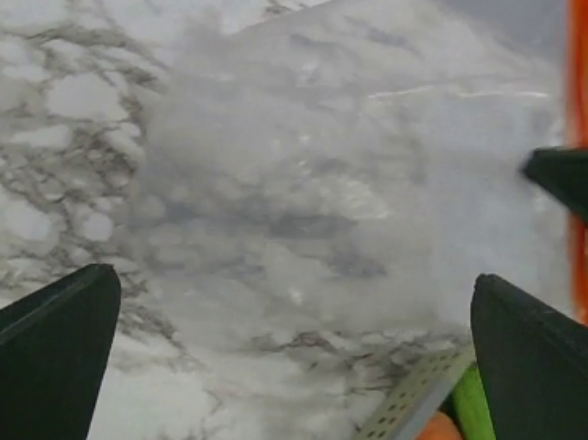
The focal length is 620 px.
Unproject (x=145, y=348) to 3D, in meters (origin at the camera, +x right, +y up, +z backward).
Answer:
(-0.103, -0.090, -0.438)

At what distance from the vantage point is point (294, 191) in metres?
0.533

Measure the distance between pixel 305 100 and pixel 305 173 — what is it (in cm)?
7.1

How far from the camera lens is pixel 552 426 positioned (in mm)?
95

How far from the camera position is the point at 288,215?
52.4 cm

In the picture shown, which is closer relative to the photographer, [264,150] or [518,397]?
[518,397]

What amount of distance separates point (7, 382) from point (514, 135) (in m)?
0.680

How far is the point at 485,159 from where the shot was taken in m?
0.662

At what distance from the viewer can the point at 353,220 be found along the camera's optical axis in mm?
556

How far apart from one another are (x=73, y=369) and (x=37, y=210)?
33.3cm

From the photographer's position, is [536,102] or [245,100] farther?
[536,102]

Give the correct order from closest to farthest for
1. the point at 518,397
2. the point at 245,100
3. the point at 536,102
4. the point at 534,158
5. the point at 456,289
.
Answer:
the point at 518,397 → the point at 534,158 → the point at 245,100 → the point at 456,289 → the point at 536,102

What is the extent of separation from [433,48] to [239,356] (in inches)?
15.75

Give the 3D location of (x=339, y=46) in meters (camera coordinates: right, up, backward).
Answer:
(0.044, 0.169, -0.602)

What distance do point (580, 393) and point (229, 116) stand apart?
0.459 meters

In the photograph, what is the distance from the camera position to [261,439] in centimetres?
46.2

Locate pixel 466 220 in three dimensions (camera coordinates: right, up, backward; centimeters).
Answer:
(17.5, 0.0, -62.6)

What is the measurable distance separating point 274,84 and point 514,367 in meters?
0.466

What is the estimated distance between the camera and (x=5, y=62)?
443 mm

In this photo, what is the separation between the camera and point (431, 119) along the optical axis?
25.14 inches

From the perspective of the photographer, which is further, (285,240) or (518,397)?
(285,240)

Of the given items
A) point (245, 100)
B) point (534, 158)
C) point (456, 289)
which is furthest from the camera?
point (456, 289)

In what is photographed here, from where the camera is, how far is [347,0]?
0.625 metres
